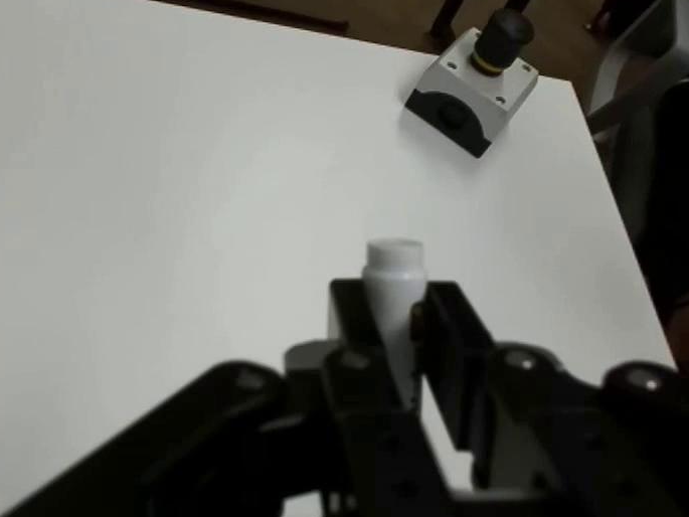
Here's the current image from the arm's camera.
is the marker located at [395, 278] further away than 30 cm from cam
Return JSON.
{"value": false}
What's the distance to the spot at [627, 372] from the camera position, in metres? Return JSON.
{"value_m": 0.13}
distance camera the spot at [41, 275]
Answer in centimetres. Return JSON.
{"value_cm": 44}
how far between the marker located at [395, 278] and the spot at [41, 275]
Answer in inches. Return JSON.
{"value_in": 13}
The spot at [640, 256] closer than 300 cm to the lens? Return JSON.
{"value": true}
